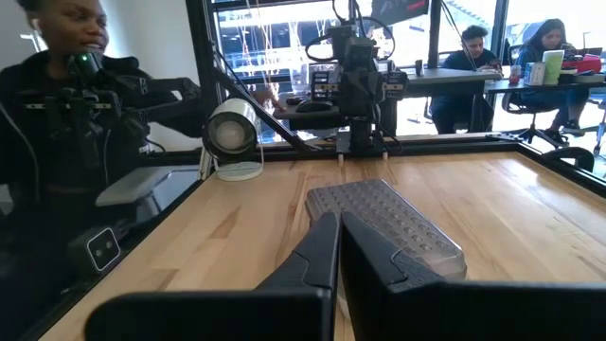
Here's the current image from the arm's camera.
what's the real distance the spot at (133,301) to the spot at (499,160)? 2.5 ft
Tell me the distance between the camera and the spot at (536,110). 9.3 ft
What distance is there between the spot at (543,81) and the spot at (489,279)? 7.9 ft
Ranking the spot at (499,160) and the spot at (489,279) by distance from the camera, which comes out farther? The spot at (499,160)
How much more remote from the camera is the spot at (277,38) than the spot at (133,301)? 10.9 ft
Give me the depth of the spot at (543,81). 7.0 ft
